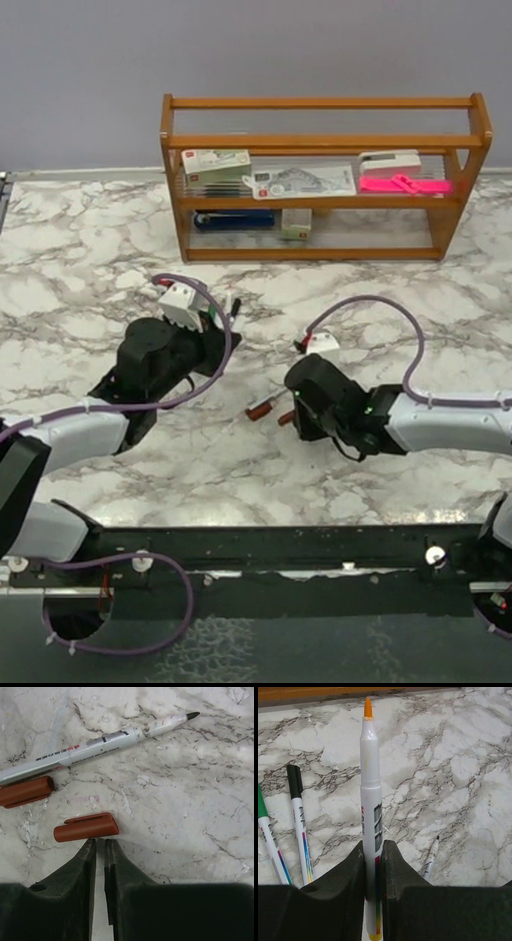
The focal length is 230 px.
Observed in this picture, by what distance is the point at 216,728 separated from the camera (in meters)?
0.132

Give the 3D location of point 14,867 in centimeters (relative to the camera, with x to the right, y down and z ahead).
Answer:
(-8.4, 4.0, 16.5)

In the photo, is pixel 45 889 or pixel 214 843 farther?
pixel 214 843

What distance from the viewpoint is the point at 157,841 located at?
148 mm

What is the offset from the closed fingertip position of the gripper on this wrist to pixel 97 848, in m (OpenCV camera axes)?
(-0.004, 0.004, 0.006)

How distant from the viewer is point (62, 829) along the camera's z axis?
5.77 inches

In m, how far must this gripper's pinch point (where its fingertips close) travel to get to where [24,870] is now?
0.066

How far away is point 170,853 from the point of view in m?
0.148

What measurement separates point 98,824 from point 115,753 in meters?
0.045

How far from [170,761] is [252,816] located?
58 mm

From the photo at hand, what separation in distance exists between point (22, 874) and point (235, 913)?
0.164m

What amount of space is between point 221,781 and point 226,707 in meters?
0.041

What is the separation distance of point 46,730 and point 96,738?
3.6cm

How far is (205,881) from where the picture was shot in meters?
0.149

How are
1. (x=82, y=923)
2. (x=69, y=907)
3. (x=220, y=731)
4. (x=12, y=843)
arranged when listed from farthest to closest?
(x=12, y=843) > (x=220, y=731) > (x=82, y=923) > (x=69, y=907)

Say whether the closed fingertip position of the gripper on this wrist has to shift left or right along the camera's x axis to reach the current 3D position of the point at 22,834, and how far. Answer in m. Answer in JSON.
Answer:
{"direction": "left", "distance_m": 0.058}

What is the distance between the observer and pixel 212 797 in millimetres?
139

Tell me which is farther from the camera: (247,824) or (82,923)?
(247,824)

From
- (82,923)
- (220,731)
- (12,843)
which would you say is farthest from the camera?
(12,843)

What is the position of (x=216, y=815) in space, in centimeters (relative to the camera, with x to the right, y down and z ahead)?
(5.3, 0.1, 14.0)

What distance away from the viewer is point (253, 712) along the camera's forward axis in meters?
0.128

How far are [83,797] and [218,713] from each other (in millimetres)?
93

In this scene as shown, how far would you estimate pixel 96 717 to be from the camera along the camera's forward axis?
13.8cm

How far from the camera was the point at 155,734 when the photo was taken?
0.426ft

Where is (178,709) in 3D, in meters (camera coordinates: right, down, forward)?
(0.029, -0.060, 0.132)

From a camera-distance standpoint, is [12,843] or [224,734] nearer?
[224,734]

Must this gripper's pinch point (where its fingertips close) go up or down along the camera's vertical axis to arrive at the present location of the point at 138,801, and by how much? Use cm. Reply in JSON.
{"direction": "up", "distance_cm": 2.7}
